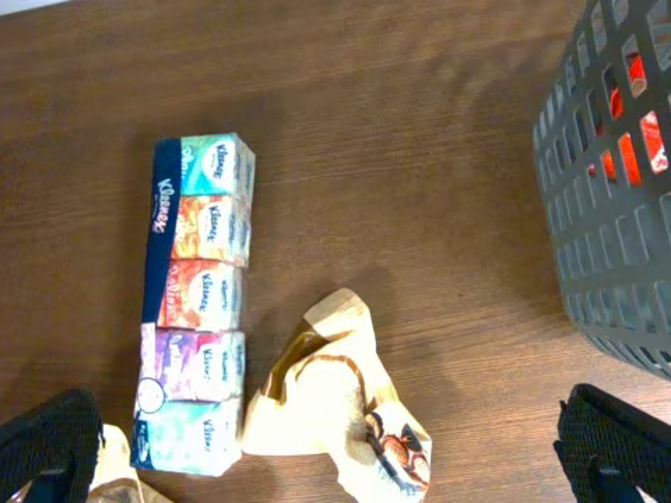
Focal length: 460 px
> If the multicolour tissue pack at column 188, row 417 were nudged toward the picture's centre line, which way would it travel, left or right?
Right.
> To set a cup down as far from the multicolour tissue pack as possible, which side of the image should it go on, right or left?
Right.
